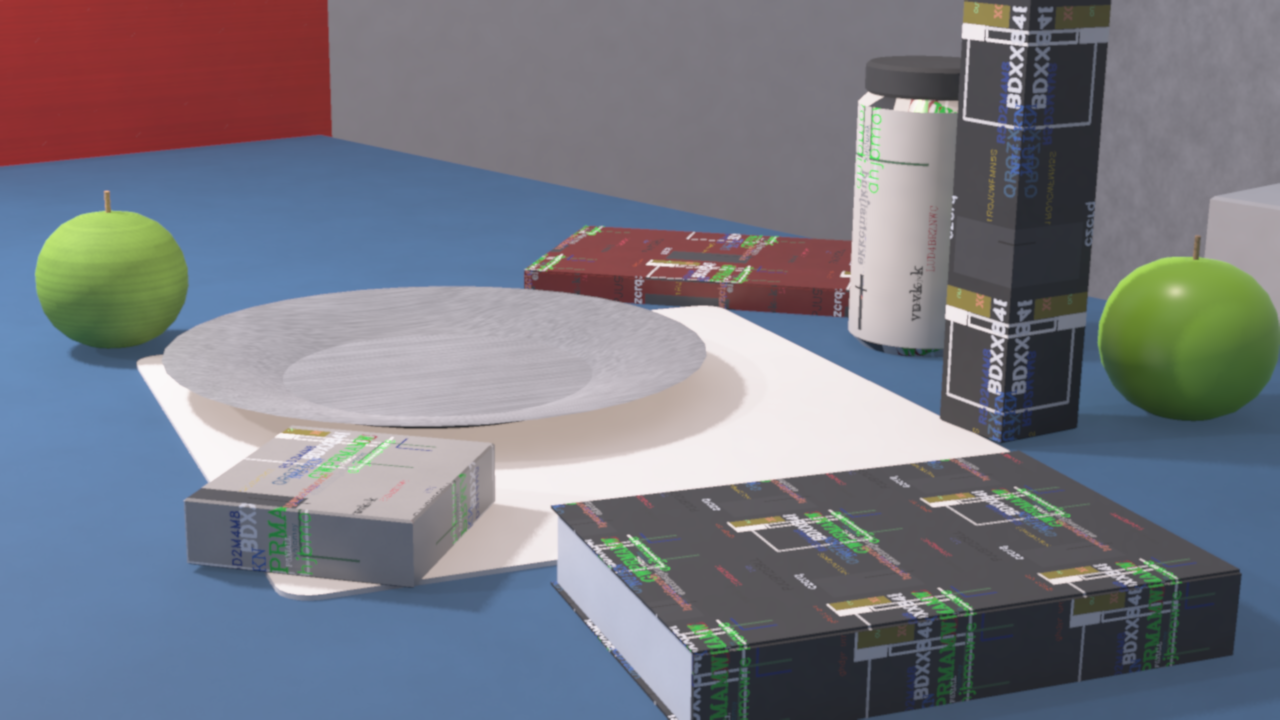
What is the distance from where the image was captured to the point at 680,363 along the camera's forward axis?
0.792 m

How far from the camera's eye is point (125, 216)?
848 mm

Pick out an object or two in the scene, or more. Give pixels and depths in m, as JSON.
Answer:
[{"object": "plate", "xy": [434, 356], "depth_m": 0.840}, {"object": "jar", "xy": [904, 204], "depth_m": 0.850}]

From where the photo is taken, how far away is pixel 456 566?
0.598m

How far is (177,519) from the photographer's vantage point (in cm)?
64.4

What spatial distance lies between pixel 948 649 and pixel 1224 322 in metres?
0.297

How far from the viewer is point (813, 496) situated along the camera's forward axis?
0.594 metres

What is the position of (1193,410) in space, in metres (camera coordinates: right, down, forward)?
(0.232, 0.021, 0.754)

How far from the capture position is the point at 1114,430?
76.1cm

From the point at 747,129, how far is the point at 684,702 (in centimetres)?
366.7

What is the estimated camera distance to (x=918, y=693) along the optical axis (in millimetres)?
503

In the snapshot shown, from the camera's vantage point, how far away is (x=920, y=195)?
0.846 meters

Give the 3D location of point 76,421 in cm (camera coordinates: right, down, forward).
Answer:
(-23.6, 2.6, 75.5)

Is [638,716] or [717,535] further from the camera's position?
[717,535]

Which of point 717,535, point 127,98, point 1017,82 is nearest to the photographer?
point 717,535

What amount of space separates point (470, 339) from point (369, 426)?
13.3 cm

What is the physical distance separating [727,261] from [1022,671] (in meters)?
0.520

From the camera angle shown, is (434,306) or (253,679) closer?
(253,679)
